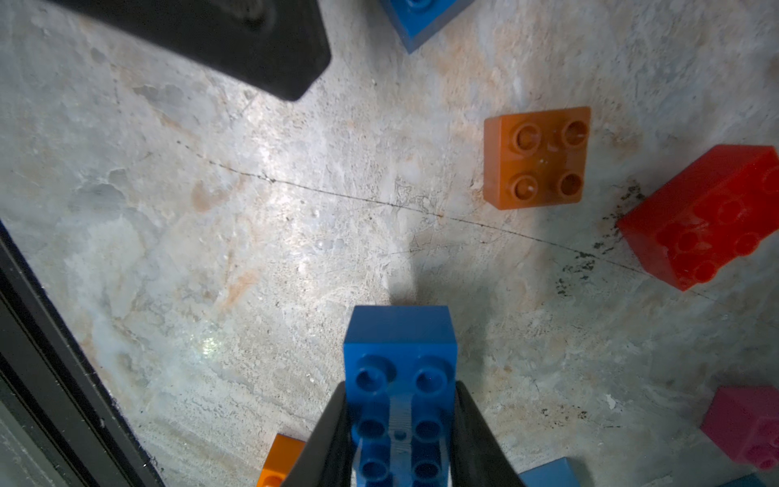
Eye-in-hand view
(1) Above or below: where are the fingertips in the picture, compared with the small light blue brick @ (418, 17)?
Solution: below
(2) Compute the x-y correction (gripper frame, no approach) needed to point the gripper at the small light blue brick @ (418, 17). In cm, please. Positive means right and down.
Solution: 1, -11
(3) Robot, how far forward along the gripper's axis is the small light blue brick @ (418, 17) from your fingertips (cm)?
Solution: 4
